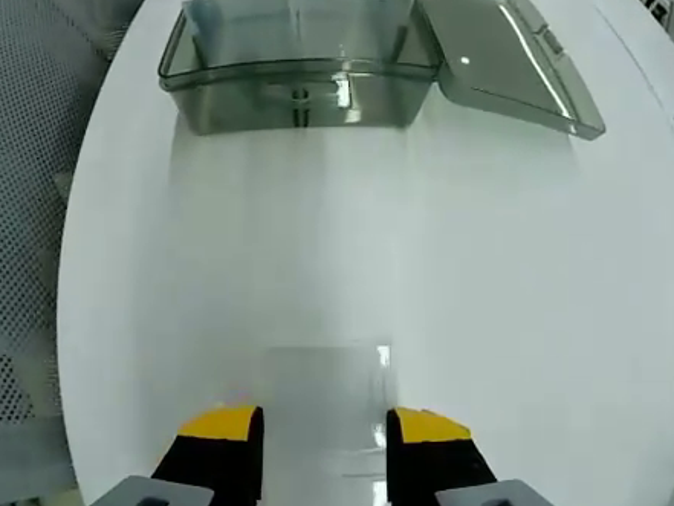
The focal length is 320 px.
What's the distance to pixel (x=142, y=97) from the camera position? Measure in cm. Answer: 15.1 centimetres
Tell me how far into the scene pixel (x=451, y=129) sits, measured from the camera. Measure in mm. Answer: 157 millimetres
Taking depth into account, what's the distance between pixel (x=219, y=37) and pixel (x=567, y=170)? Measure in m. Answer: 0.213 metres
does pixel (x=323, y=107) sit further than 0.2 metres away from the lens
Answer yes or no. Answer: No
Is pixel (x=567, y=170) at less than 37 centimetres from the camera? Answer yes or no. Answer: Yes
